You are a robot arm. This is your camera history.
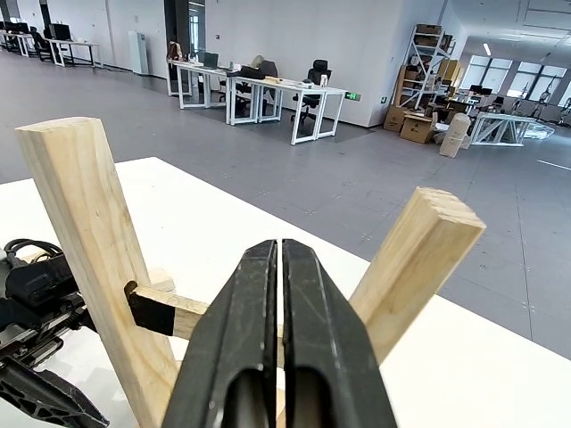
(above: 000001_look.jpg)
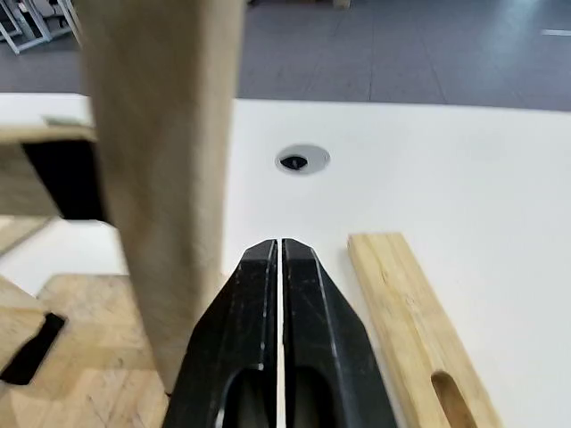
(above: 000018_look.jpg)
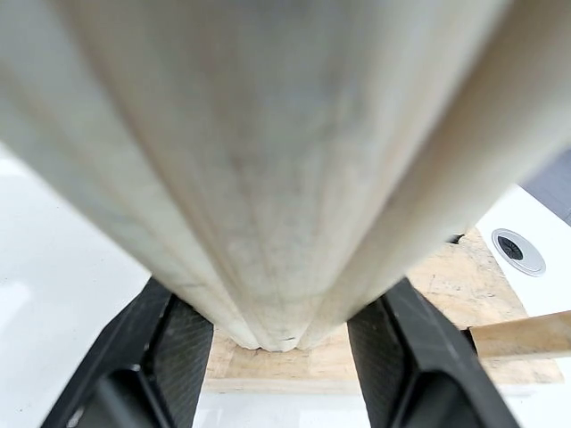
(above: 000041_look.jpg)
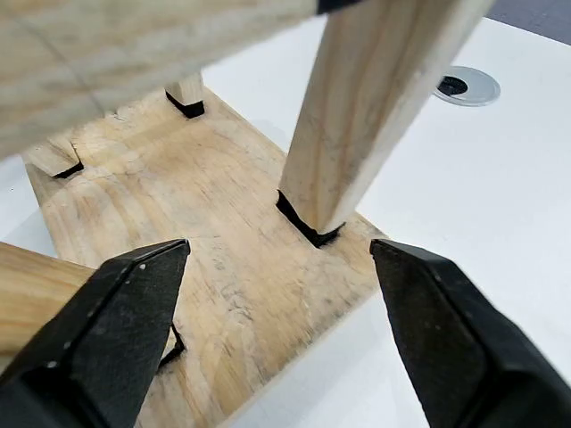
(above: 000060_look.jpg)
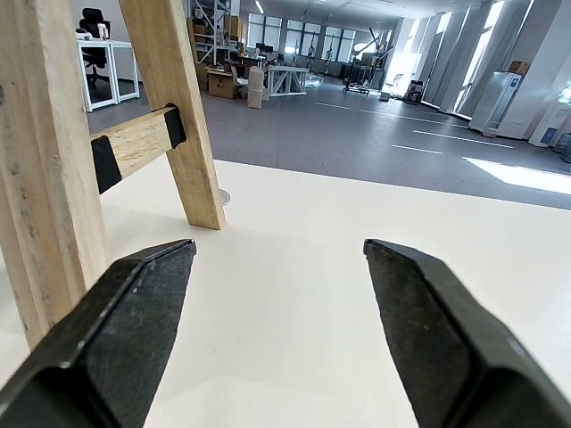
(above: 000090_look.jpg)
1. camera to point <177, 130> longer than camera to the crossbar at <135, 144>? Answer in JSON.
{"answer": true}
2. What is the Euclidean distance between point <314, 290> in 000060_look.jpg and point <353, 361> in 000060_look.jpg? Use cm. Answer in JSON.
{"answer_cm": 3.9}
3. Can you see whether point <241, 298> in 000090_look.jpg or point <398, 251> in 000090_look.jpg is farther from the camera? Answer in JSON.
{"answer": "point <241, 298> in 000090_look.jpg"}
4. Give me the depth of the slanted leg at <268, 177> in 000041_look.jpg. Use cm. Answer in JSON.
{"answer_cm": 4.0}
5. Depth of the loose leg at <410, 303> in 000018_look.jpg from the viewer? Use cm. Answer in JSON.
{"answer_cm": 15.7}
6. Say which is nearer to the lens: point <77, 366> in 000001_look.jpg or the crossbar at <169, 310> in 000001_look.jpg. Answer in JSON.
{"answer": "crossbar at <169, 310> in 000001_look.jpg"}
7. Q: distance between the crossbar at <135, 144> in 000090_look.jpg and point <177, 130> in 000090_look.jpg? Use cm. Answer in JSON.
{"answer_cm": 5.2}
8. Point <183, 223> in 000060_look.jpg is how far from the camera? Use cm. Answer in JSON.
{"answer_cm": 17.4}
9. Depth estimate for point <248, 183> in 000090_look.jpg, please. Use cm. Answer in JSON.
{"answer_cm": 39.5}
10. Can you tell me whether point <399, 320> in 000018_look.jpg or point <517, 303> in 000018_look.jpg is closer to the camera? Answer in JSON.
{"answer": "point <399, 320> in 000018_look.jpg"}
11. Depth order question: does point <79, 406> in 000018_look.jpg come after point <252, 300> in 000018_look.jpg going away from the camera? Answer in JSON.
{"answer": true}
